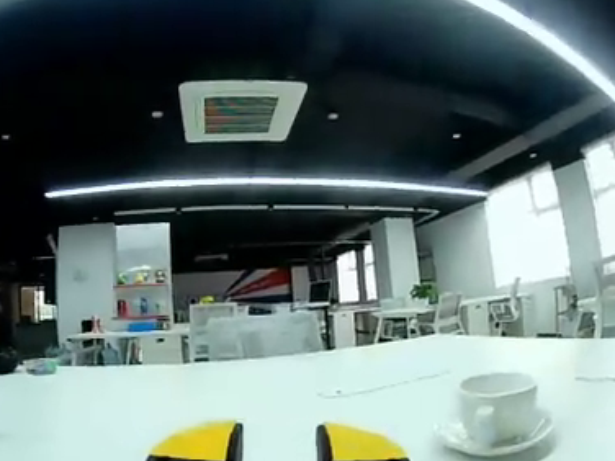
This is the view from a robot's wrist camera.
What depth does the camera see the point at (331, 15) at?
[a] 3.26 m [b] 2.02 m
[b] 2.02 m
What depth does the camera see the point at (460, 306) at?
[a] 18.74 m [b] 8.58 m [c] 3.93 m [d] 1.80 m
[c] 3.93 m
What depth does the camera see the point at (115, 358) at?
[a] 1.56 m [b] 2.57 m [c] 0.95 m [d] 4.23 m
[d] 4.23 m
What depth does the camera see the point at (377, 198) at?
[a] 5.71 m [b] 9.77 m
[a] 5.71 m
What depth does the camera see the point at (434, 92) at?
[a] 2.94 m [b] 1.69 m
[a] 2.94 m
